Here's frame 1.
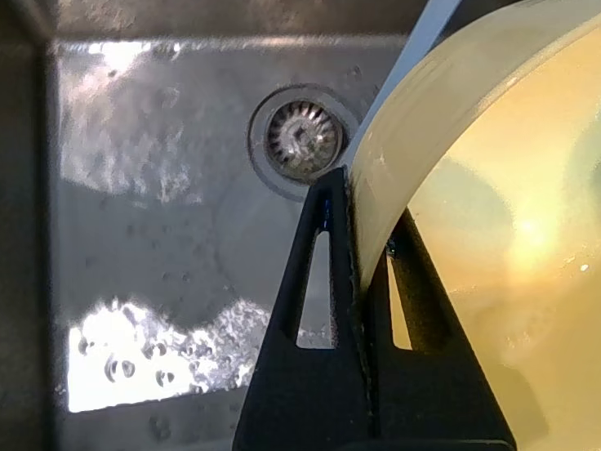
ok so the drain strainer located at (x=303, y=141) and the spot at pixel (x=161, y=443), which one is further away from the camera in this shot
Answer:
The drain strainer located at (x=303, y=141) is further.
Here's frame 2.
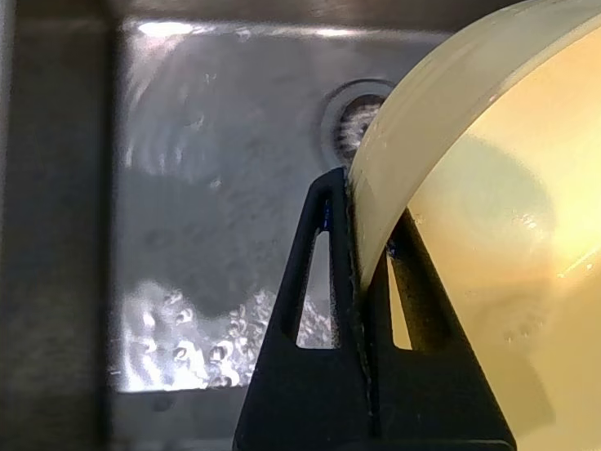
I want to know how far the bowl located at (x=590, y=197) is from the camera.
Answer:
About 0.159 meters.
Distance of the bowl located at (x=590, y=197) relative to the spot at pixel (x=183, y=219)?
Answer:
It comes to 0.333 meters.
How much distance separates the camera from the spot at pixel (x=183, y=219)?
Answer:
It's about 0.436 meters away.
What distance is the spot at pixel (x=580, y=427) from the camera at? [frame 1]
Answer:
About 0.136 meters from the camera.
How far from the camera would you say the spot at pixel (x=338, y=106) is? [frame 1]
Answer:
Close to 0.492 meters.
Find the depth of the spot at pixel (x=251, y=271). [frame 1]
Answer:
Depth: 0.459 meters.
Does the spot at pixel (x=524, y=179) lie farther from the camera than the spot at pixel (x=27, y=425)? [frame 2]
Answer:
no
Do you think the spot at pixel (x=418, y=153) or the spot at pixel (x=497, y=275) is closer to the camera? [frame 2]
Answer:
The nearer one is the spot at pixel (x=418, y=153).
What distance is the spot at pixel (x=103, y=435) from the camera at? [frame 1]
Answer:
Somewhere near 0.412 meters.
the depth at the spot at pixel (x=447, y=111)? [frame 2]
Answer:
Approximately 0.093 meters.
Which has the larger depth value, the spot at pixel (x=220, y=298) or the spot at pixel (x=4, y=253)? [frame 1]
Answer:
The spot at pixel (x=220, y=298) sits farther back.
